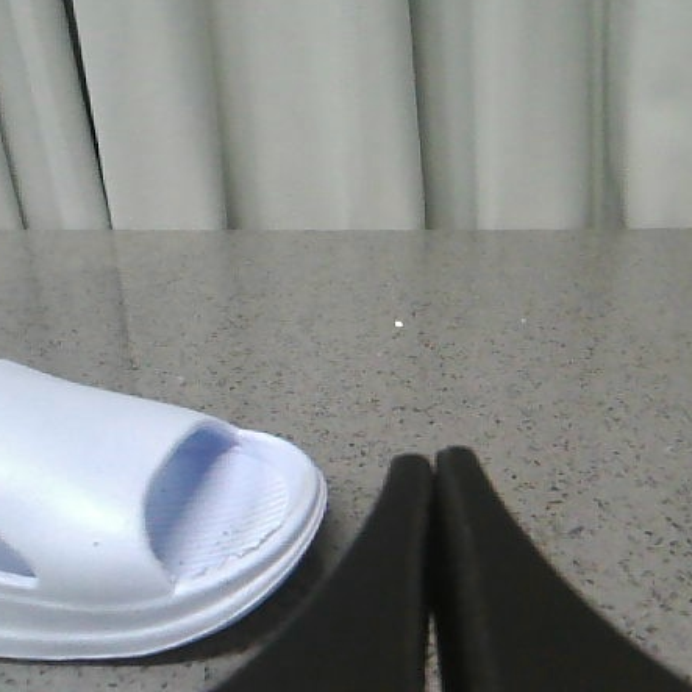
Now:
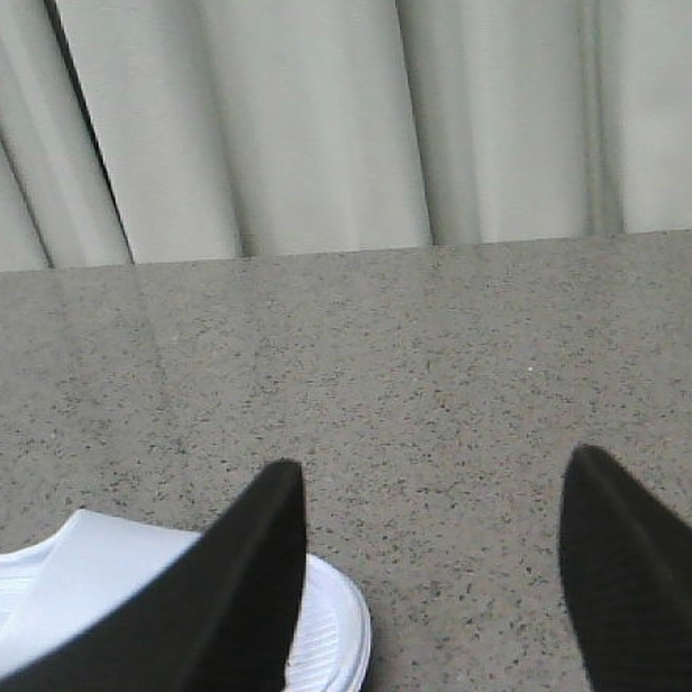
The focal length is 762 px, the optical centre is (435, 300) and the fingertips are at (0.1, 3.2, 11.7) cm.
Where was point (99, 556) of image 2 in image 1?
[14, 403]
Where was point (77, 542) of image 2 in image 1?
out of view
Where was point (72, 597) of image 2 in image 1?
out of view
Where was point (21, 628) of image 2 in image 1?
out of view
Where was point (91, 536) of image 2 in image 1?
[6, 385]
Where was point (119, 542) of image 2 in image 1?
[40, 388]
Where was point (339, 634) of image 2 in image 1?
[288, 494]
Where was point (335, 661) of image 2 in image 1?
[282, 515]
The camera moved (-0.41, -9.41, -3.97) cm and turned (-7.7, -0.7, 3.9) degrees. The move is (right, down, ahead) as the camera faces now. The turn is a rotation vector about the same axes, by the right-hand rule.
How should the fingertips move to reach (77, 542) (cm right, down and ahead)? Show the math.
In image 1: out of view, so can't triangulate
Depth ≈ 30.0 cm
Right of the camera ≈ -13.9 cm
Down from the camera ≈ 9.4 cm
From the fingertips = (right, down, depth) − fingertips = (-13.9, 9.4, 30.0) − (0.1, 3.2, 11.7) = (-14.0, 6.2, 18.3) cm
Would closing now pinch that exact spot? no
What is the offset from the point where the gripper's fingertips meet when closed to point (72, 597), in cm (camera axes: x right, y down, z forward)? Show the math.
In image 1: out of view, so can't triangulate
Depth ≈ 27.7 cm
Right of the camera ≈ -13.0 cm
Down from the camera ≈ 10.6 cm
From the fingertips = (right, down, depth) − fingertips = (-13.0, 10.6, 27.7) − (0.1, 3.2, 11.7) = (-13.1, 7.4, 16.0) cm
Would closing now pinch that exact spot? no
